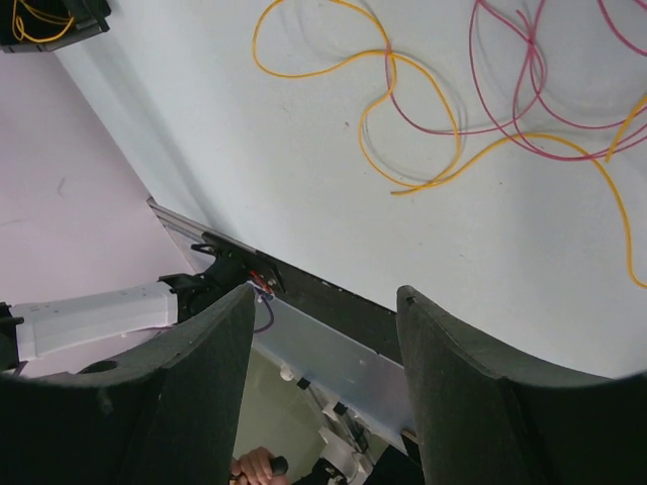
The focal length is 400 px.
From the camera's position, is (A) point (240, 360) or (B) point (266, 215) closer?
(A) point (240, 360)

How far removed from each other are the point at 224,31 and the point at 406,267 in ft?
0.886

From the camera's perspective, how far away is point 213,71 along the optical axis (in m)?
0.382

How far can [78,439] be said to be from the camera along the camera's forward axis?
0.050 meters

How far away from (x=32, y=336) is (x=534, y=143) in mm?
549

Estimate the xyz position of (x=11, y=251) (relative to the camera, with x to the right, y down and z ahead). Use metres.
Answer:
(-0.561, 0.011, 0.693)

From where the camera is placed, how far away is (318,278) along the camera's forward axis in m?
0.550

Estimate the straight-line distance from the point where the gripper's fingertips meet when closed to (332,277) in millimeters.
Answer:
373

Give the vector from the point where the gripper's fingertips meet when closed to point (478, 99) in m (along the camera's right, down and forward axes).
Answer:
(0.090, -0.103, 0.083)

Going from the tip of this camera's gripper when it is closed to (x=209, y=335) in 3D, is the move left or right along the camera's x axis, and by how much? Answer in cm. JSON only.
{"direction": "left", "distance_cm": 2.7}

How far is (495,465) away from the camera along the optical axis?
66 mm

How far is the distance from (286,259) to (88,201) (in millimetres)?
459

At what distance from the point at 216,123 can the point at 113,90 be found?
0.238 metres

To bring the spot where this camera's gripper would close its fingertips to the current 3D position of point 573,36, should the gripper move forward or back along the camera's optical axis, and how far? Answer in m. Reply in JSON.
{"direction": "forward", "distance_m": 0.033}

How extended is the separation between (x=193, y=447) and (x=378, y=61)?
24.8 cm

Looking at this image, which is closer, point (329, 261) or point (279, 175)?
point (279, 175)

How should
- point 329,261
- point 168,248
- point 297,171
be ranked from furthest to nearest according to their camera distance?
1. point 168,248
2. point 329,261
3. point 297,171

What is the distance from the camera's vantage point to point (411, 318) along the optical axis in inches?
4.73

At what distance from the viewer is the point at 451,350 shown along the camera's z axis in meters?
0.084

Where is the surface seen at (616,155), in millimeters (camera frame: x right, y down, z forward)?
(151, -47, 205)

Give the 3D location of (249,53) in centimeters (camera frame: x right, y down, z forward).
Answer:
(-6.6, -16.2, 33.1)

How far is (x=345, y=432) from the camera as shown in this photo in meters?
1.039

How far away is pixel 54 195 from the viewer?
71.7 cm

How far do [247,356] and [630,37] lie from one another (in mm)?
207

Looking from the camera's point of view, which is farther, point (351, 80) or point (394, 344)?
point (394, 344)

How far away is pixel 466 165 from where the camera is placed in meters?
0.269

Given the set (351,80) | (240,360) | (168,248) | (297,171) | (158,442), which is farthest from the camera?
(168,248)
